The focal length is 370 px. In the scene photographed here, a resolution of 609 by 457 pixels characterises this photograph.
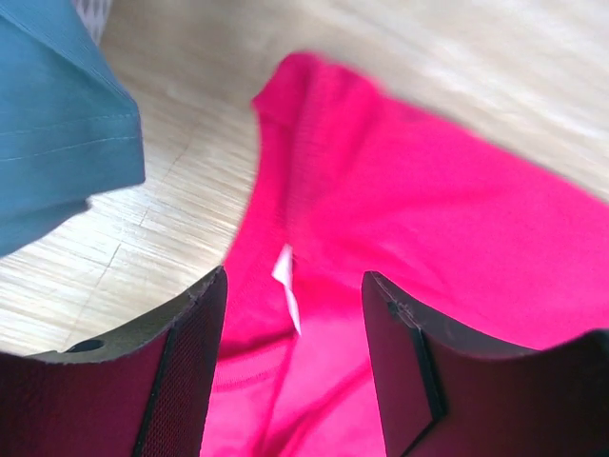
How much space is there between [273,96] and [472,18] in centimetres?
10.3

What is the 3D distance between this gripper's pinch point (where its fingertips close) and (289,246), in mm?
56

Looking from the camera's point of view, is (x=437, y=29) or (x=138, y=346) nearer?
(x=138, y=346)

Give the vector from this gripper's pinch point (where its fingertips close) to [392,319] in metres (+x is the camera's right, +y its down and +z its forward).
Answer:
(0.027, 0.006, -0.047)

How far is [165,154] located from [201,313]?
10.7cm

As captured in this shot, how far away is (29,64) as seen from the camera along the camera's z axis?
0.291 ft

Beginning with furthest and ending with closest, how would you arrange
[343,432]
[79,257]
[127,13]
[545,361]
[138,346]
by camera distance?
[343,432], [79,257], [127,13], [138,346], [545,361]

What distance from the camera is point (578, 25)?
0.599ft

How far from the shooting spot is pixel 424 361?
0.078 meters

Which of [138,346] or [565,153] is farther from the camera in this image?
[565,153]

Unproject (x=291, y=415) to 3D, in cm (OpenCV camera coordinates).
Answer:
(-0.9, 12.1, 24.4)

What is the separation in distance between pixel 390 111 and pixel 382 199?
0.044 meters

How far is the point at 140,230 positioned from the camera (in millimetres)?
198

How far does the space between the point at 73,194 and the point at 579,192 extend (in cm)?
24.5

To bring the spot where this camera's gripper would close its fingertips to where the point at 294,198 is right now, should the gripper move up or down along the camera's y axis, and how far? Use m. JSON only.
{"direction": "up", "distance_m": 0.035}

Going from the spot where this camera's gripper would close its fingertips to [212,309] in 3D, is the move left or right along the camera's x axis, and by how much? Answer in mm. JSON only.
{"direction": "left", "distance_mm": 27}

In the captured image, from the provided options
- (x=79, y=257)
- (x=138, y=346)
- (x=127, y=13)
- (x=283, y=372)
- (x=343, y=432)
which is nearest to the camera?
(x=138, y=346)

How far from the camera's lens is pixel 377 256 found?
0.208 metres

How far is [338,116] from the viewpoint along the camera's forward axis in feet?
0.593

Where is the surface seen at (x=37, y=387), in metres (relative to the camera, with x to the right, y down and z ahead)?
(-0.033, 0.019, 0.045)

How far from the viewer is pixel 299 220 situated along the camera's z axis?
197 millimetres

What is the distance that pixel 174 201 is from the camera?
19.4 centimetres

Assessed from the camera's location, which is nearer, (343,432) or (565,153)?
(565,153)

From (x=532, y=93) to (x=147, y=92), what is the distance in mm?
193

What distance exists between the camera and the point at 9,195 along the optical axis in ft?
0.308

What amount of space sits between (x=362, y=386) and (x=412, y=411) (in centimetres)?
16.5

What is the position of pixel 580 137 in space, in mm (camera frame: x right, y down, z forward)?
(150, -51, 201)
